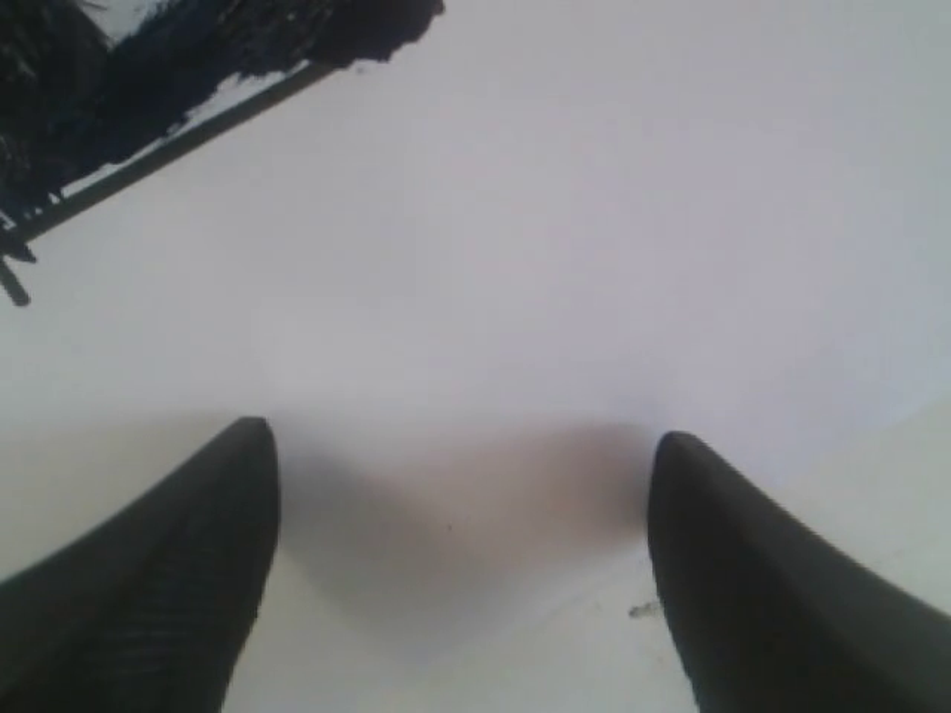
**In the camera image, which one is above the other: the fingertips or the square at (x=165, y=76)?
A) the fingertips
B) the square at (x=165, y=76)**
B)

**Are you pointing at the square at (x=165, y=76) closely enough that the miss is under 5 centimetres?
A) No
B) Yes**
A)

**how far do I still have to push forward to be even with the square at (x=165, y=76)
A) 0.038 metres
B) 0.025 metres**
B)

